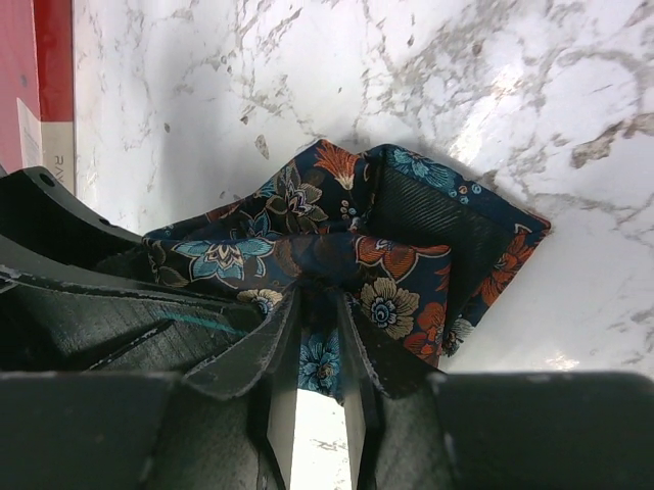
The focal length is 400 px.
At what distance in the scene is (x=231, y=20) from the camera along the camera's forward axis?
171 millimetres

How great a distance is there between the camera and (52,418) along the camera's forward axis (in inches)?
1.24

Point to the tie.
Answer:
(337, 255)

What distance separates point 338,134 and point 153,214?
155 millimetres

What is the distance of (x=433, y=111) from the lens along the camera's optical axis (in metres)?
0.130

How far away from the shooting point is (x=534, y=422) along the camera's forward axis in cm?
3.1

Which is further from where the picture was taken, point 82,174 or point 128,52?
point 82,174

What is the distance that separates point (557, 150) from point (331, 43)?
0.282ft

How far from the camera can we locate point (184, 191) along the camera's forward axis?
0.227 metres

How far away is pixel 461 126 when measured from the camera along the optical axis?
0.414 ft

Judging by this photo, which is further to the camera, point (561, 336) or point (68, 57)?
point (68, 57)

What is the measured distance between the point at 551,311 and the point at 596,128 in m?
0.056

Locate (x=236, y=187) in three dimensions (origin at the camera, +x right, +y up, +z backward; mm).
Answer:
(-44, 29, -199)

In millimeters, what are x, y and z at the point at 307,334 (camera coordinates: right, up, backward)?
(-7, -32, -145)

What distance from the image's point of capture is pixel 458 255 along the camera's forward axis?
131 mm

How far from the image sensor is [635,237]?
107 mm

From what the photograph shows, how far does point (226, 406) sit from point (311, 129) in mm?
130

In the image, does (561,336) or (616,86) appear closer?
(616,86)
